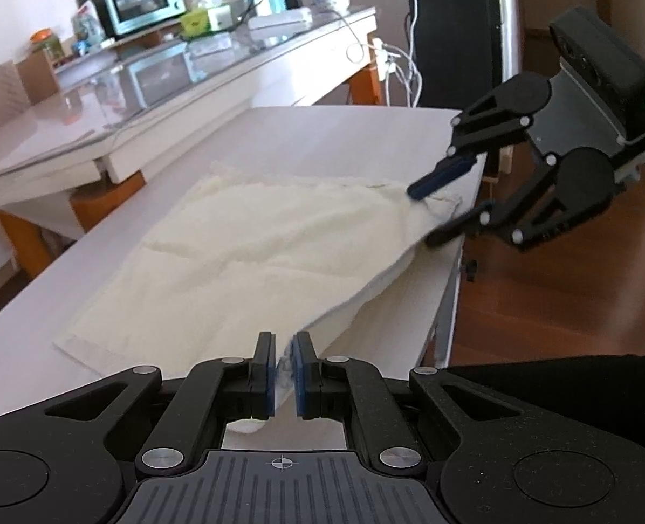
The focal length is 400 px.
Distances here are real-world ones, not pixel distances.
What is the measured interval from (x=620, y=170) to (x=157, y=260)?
377 millimetres

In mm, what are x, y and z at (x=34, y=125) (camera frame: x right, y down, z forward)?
(-549, -260, 598)

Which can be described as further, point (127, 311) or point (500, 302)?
point (500, 302)

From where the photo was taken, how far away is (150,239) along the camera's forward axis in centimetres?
37.7

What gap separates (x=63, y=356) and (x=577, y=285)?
127.2 centimetres

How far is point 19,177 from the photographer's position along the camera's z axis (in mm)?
406

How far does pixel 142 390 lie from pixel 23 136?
727 millimetres

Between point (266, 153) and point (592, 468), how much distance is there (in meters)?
0.48

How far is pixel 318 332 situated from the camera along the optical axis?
25.7cm

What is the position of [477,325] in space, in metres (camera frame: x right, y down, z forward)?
(0.422, 0.174, 1.030)

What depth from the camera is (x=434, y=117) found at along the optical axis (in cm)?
49.6

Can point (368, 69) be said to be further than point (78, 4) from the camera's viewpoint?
No

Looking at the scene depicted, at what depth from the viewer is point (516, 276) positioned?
1.13 meters

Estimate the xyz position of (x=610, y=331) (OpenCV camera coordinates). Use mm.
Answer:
(833, 205, 931)

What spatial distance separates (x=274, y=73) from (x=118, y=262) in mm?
470

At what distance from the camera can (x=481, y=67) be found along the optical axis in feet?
3.50

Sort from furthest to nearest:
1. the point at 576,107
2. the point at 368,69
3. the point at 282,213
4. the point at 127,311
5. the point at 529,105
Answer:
the point at 368,69, the point at 282,213, the point at 127,311, the point at 529,105, the point at 576,107

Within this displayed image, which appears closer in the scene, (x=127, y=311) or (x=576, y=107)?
(x=576, y=107)

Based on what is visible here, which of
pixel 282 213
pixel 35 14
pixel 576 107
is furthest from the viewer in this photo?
pixel 35 14

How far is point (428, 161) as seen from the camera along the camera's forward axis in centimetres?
40.6

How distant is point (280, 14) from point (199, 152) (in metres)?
0.57

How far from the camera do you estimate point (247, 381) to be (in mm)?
104

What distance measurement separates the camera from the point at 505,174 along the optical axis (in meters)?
1.51
